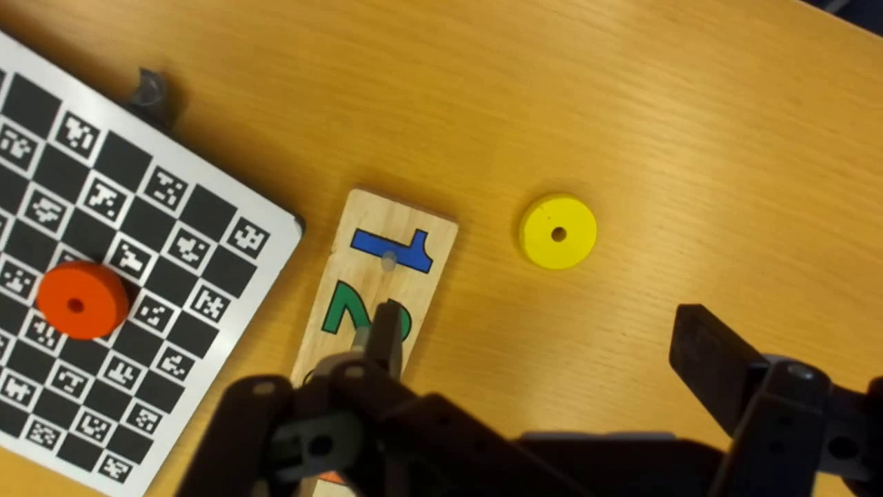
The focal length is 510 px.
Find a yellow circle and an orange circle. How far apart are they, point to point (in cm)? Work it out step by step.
Yellow circle: pixel (558, 232), depth ≈ 24.8 cm
Orange circle: pixel (83, 300), depth ≈ 22.9 cm
Difference across the image ≈ 22.2 cm
Depth difference = 24.8 − 22.9 = 1.9 cm
Distance = √(difference across the image² + depth difference²) = √(22.2² + 1.9²) = 22.3 cm
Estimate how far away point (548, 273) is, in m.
0.260
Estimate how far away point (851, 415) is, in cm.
11.0
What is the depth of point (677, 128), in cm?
24.0
